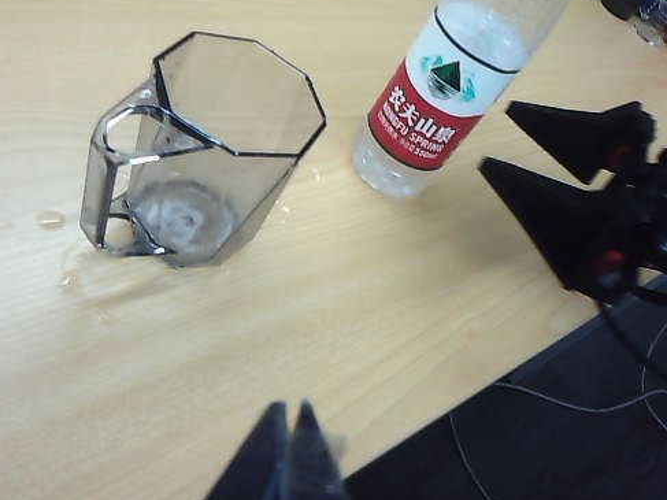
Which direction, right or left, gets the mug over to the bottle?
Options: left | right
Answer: right
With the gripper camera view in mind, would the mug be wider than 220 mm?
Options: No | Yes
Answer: No
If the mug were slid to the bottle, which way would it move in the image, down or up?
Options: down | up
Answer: up
